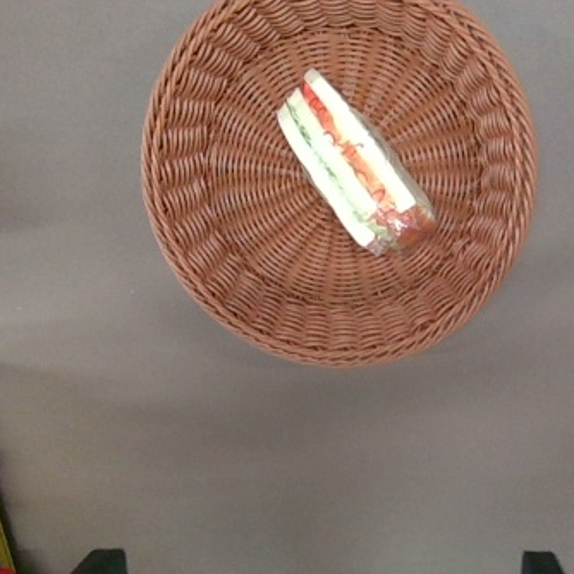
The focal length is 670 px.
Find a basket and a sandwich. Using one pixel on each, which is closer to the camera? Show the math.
Basket: pixel (195, 236), depth ≈ 53.1 cm
Sandwich: pixel (353, 160), depth ≈ 44.8 cm
Comparison: 44.8 < 53.1
Closer: sandwich
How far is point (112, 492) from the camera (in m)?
0.648
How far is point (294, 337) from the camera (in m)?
0.547
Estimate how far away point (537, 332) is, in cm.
58.8
